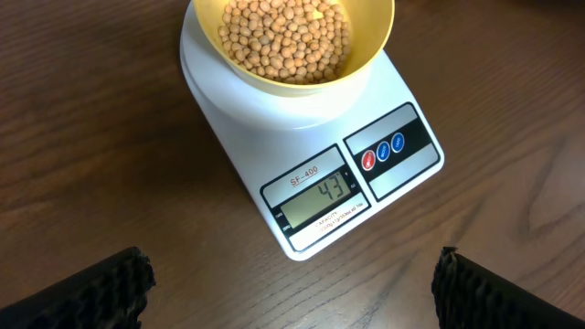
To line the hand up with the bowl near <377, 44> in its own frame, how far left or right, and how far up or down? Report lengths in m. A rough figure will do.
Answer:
Move the gripper 0.05 m right and 0.06 m up.
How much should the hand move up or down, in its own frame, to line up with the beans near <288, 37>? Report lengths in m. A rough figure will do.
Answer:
Move 0.06 m up.
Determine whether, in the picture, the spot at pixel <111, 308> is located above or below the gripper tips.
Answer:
In the picture, the spot at pixel <111, 308> is below the gripper tips.
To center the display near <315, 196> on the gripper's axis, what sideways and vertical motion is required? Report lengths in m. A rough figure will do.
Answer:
Go 0.02 m right and 0.04 m down.
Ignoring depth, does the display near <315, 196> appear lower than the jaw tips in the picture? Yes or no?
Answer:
No.
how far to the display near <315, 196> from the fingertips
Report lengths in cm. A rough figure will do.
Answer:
Close to 12 cm.
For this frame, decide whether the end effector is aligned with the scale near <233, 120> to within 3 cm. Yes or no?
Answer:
no
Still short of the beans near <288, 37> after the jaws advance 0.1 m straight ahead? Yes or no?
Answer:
yes
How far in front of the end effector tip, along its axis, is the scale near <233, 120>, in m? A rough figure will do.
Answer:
That'd be 0.14 m.
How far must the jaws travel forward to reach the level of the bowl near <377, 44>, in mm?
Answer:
Still 122 mm.
